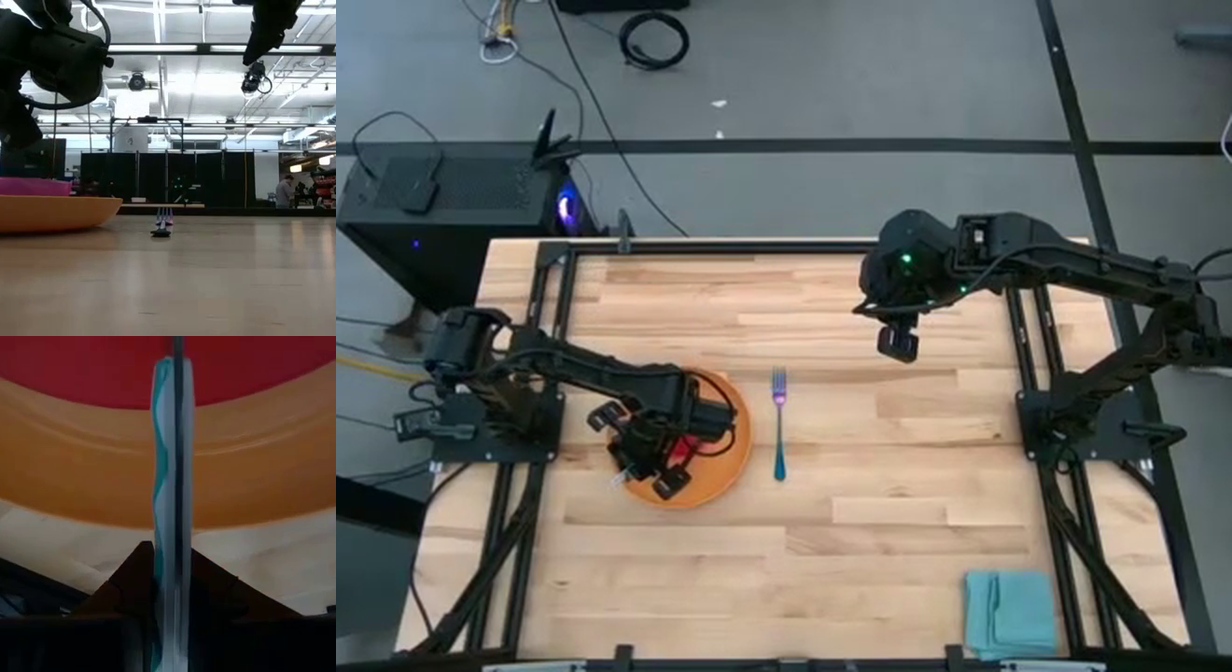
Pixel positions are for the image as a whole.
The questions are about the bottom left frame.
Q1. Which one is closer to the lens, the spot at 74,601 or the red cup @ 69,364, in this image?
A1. The red cup @ 69,364

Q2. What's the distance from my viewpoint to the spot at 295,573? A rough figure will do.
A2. Approx. 25 centimeters

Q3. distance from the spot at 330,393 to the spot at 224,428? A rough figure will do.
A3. Approx. 4 centimeters

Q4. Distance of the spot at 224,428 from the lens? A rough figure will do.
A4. Approx. 13 centimeters

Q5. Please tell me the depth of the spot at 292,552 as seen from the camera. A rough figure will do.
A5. Approx. 23 centimeters

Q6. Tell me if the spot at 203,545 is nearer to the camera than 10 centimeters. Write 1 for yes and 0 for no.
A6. 0

